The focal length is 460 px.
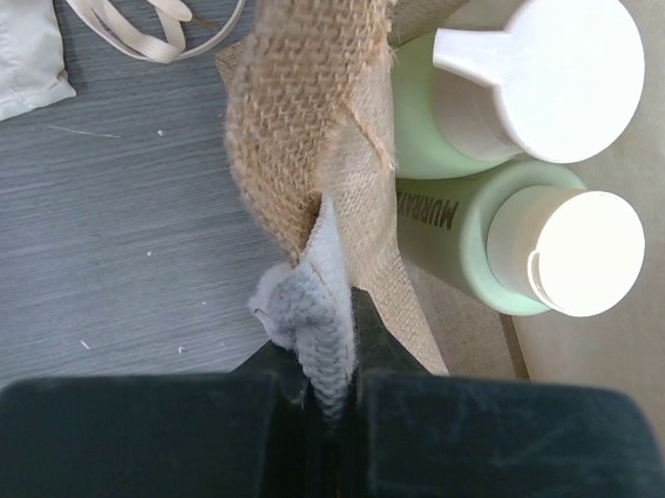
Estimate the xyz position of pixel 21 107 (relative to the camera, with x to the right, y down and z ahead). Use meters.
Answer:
(-0.165, -0.075, 0.243)

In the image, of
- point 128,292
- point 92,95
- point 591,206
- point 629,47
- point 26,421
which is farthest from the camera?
point 128,292

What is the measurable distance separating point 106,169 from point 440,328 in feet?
0.79

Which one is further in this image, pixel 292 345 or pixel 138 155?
pixel 138 155

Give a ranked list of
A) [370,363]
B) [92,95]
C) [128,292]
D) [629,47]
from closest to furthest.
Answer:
[370,363], [629,47], [92,95], [128,292]

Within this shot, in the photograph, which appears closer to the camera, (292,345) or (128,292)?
(292,345)

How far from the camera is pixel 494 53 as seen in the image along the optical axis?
114 millimetres

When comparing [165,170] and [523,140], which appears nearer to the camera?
[523,140]

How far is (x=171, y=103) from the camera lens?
268 millimetres

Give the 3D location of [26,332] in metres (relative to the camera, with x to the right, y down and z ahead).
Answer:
(-0.183, 0.050, 0.275)

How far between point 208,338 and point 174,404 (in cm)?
27.6

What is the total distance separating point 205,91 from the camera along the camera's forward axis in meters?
0.27

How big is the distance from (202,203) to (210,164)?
24 millimetres

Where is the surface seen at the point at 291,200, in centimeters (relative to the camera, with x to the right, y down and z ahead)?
(-0.8, -1.0, 9.5)

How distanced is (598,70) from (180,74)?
0.22 m

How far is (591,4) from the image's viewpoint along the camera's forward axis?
117mm

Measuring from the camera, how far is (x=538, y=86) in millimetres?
118

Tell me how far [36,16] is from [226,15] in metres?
0.10

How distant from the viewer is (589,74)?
0.393 feet

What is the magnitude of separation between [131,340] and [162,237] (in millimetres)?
69

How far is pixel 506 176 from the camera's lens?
175 millimetres

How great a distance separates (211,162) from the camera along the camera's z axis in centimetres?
27.8

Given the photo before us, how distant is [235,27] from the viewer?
0.27m
